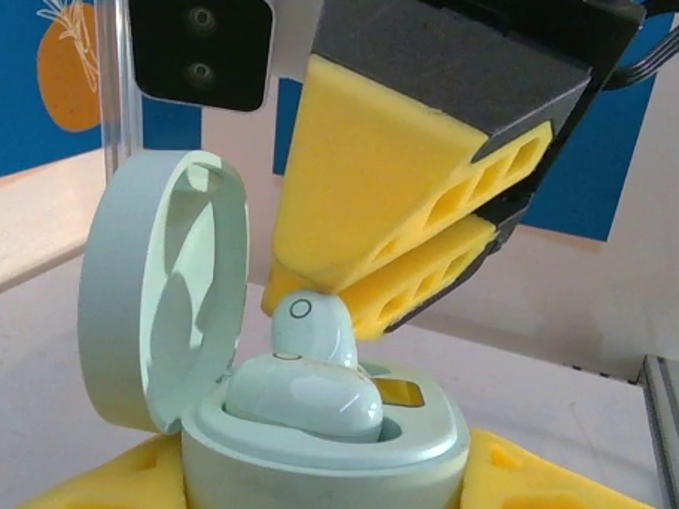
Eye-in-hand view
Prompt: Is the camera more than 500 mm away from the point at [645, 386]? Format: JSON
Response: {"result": true}

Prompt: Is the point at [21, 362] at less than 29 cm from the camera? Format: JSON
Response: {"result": false}

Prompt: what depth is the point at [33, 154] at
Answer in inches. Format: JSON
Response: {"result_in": 27.6}

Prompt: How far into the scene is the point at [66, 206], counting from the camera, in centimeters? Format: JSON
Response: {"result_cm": 77.3}

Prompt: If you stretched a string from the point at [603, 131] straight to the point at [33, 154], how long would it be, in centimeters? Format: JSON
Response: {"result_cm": 66.1}

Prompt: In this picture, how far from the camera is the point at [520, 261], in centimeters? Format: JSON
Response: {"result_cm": 70.9}

